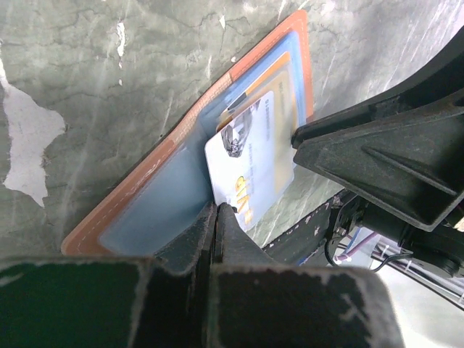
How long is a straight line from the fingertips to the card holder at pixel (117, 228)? 2 in
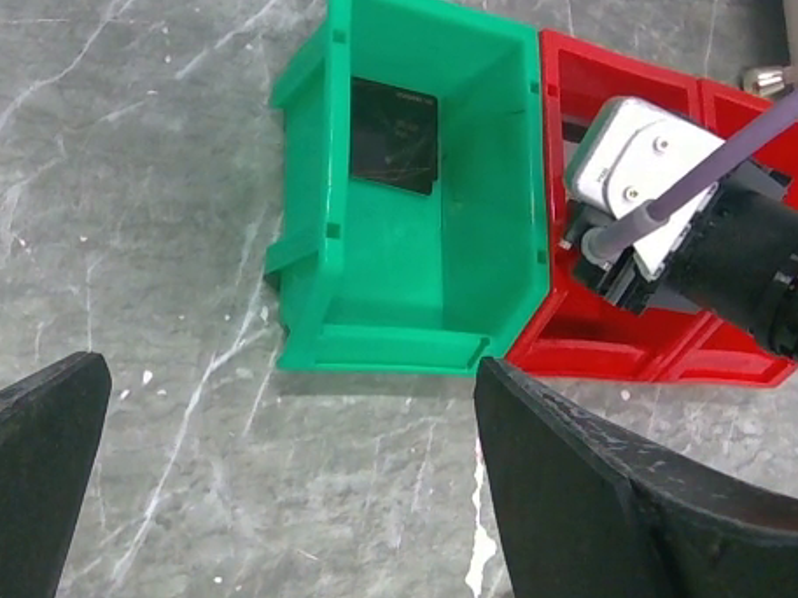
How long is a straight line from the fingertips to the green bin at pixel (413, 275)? 10 in
